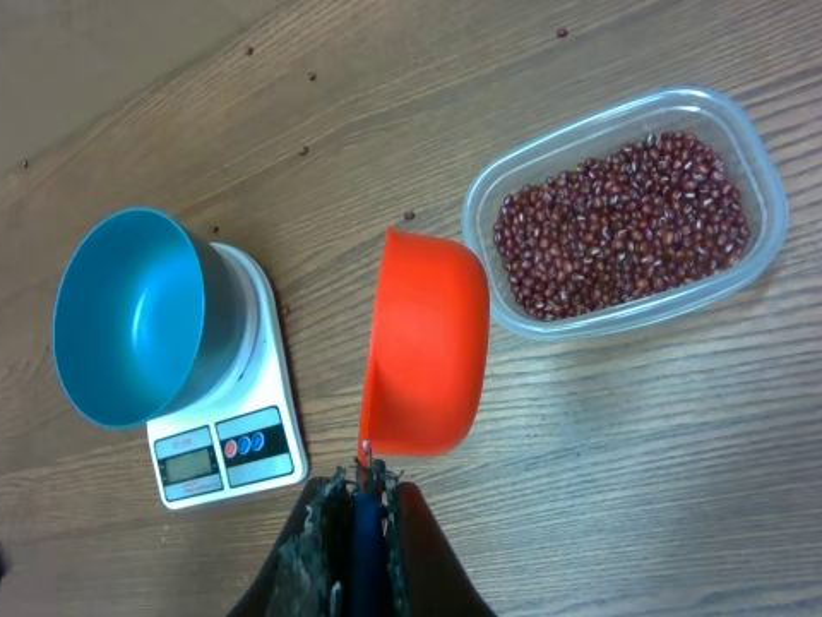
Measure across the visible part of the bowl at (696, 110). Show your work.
Actual size ≈ 12.0 cm
Edge pixels: (587, 116), (663, 319)
Apparent size = √((663 − 587)² + (319 − 116)²) = 217 px
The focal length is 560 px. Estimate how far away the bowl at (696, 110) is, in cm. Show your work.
Distance from the camera = focal length × actual size ÷ apparent size = 560 × 12.0 ÷ 217 = 31.0 cm
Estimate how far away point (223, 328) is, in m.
0.402
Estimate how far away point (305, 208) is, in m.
0.482
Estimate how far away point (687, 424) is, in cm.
33.2
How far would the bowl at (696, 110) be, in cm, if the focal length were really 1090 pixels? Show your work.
Distance from the camera = focal length × actual size ÷ apparent size = 1090 × 12.0 ÷ 217 = 60.3 cm
